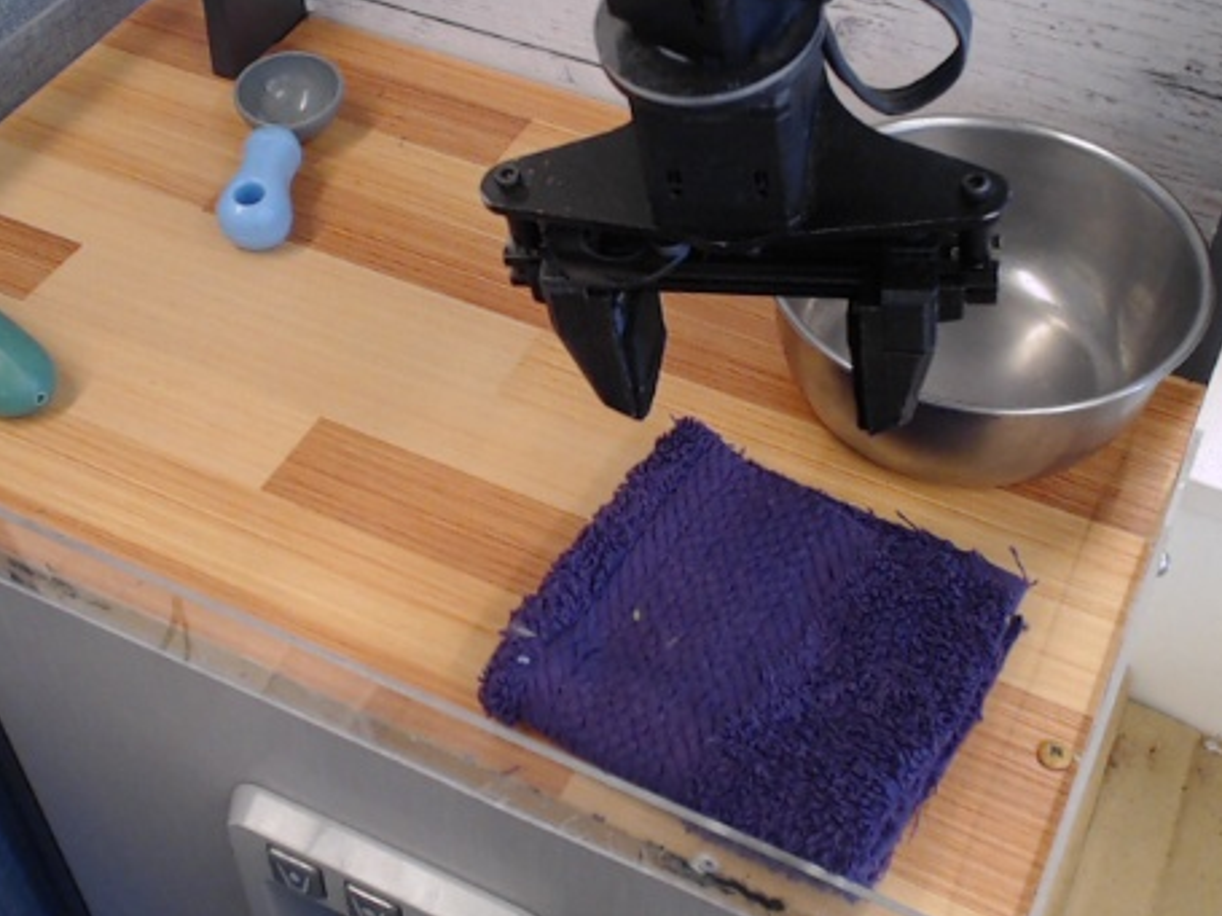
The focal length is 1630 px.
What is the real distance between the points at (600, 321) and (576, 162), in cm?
3.3
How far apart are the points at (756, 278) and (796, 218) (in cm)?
2.7
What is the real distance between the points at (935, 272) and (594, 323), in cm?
7.0
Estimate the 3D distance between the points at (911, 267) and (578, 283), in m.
0.066
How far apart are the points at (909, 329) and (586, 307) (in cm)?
6.5
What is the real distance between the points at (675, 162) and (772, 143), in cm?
1.9
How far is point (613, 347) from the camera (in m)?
0.344
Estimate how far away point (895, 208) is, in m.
0.306
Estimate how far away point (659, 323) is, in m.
0.375
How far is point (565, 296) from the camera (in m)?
0.332
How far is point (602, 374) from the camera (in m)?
0.354
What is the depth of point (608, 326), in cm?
33.8
